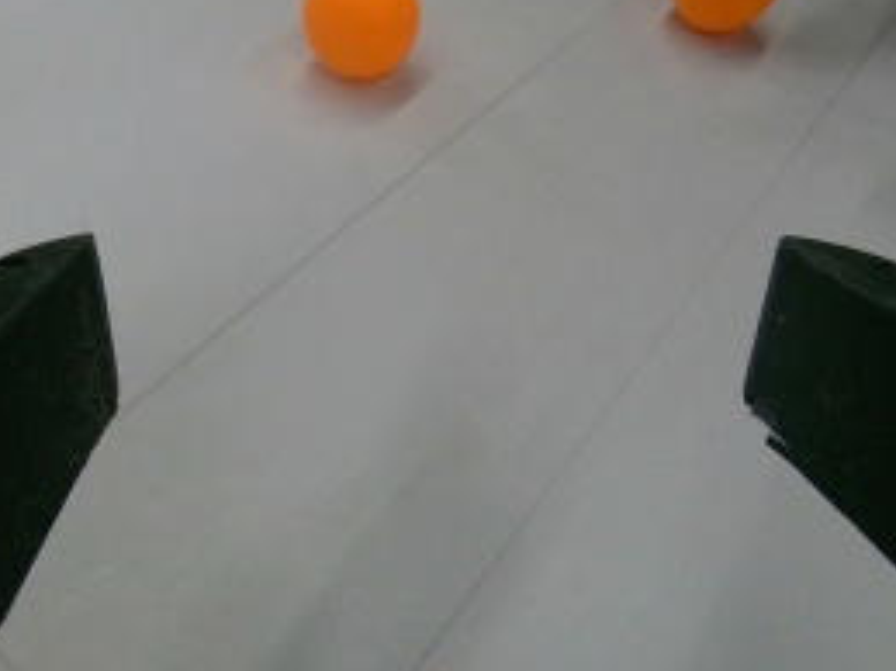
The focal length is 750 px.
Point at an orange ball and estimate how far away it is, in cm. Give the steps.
Position in the image: (361, 1)
Edges: (302, 15), (420, 15)
Size in pixels = 420 − 302 = 118 px
Physical size ≈ 3.9 cm
Distance = focal length × physical size ÷ size in pixels = 750 × 3.9 ÷ 118 = 24.8 cm
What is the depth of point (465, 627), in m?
0.159
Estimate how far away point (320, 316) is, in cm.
20.5
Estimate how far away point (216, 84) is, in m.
0.261
